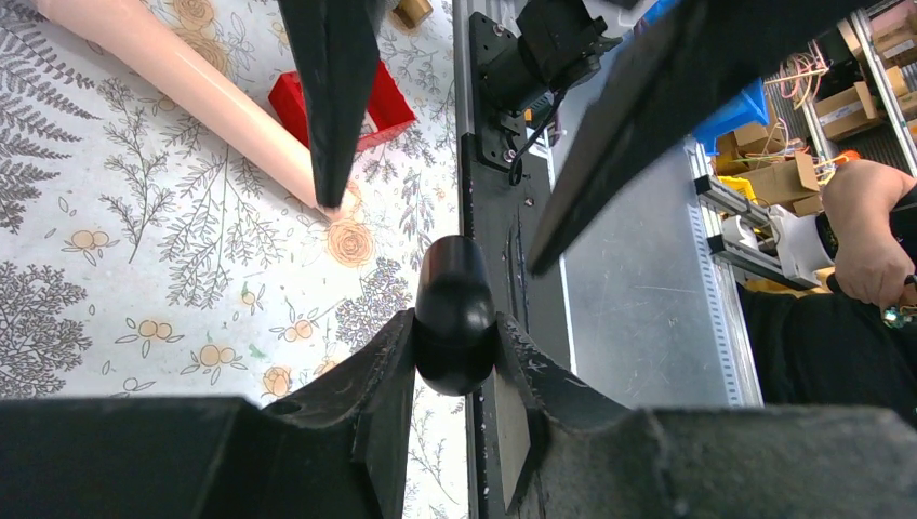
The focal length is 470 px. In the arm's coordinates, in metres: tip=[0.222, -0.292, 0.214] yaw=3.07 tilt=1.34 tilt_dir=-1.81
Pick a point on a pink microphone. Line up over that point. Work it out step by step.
Pink microphone: at (93, 26)
Going straight down, the gripper lands at: (453, 322)
Offset right in the picture ≈ -0.145 m
Offset up in the picture ≈ 0.191 m
Picture right, in the arm's axes = (cos(yaw), sin(yaw)) = (cos(3.07), sin(3.07)) = (-0.997, 0.072)
Picture up, in the arm's axes = (-sin(yaw), cos(yaw)) = (-0.072, -0.997)
Move = offset right × picture right + offset up × picture up = -0.145 × (-0.997, 0.072) + 0.191 × (-0.072, -0.997) = (0.131, -0.201) m
Target = tip + move = (0.222, -0.292) + (0.131, -0.201) = (0.353, -0.493) m
Length of the move = √(0.131² + (-0.201)²) = 0.240 m
Lined up before moving (within 0.02 m)? 0.240 ≥ 0.02, so no
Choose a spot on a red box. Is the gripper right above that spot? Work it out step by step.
Red box: at (389, 112)
Going straight down, the gripper lands at: (453, 322)
Offset right in the picture ≈ 0.054 m (measured in the arm's xy plane; from this camera angle, the point appears left of the landing spot)
Offset up in the picture ≈ 0.241 m
Picture right, in the arm's axes = (cos(yaw), sin(yaw)) = (cos(3.07), sin(3.07)) = (-0.997, 0.072)
Picture up, in the arm's axes = (-sin(yaw), cos(yaw)) = (-0.072, -0.997)
Move = offset right × picture right + offset up × picture up = 0.054 × (-0.997, 0.072) + 0.241 × (-0.072, -0.997) = (-0.071, -0.236) m
Target = tip + move = (0.222, -0.292) + (-0.071, -0.236) = (0.151, -0.528) m
Length of the move = √((-0.071)² + (-0.236)²) = 0.246 m
Lined up (within 0.02 m)? 0.246 ≥ 0.02, so no
